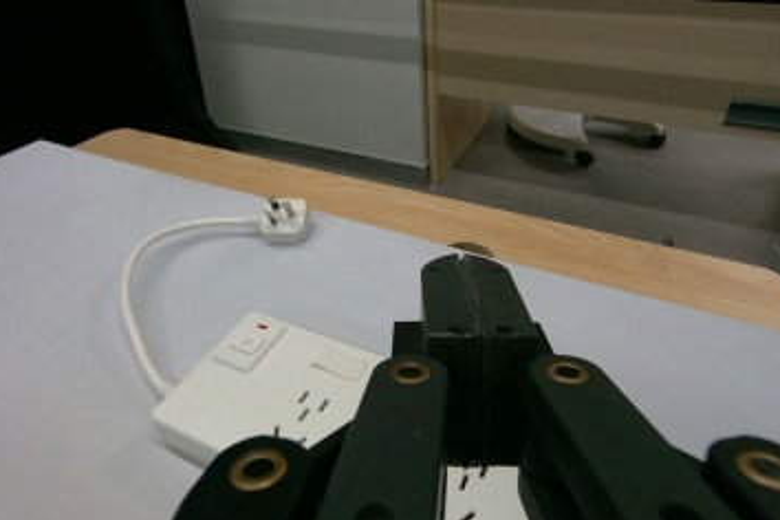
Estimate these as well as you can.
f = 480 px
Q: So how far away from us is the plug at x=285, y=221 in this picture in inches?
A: 15.3 inches or so.
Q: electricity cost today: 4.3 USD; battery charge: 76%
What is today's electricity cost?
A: Today's electricity cost is 4.3 USD.
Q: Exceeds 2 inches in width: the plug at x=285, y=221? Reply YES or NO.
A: NO
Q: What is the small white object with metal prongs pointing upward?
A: A power plug
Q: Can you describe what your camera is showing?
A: My black gripper is over a table with a pale covering, where a white power strip lies with its cord and plug, and part of a wheeled chair base shows on the floor behind.
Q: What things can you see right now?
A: Power strip, cord, plug, table, chair base, gripper
